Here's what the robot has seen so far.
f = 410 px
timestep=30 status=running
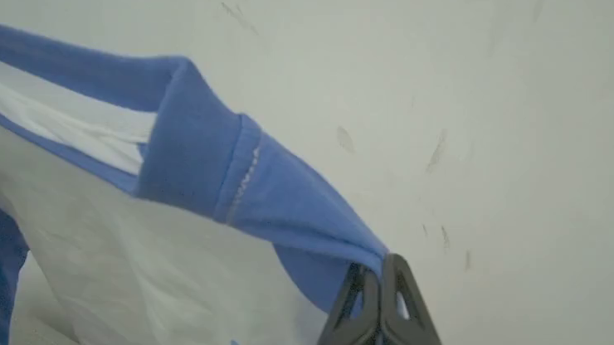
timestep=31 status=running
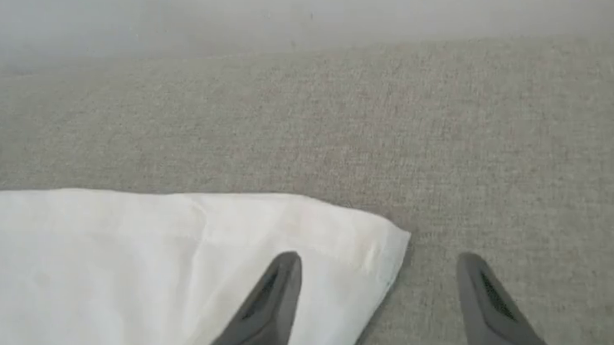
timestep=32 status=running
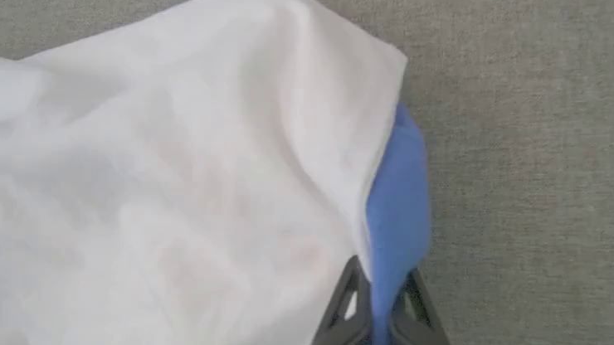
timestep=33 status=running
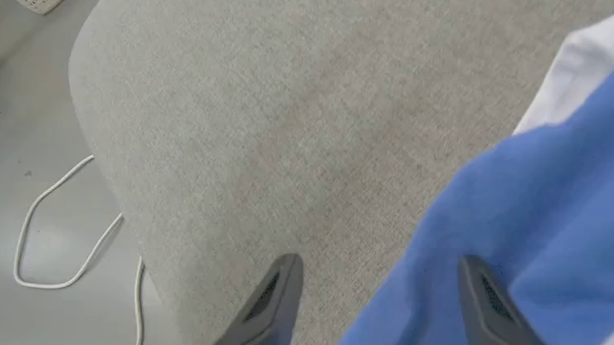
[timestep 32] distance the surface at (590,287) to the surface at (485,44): 10.1 cm
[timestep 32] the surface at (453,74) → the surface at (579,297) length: 9.7 cm
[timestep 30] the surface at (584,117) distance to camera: 23.8 cm
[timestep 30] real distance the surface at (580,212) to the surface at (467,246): 7.5 cm
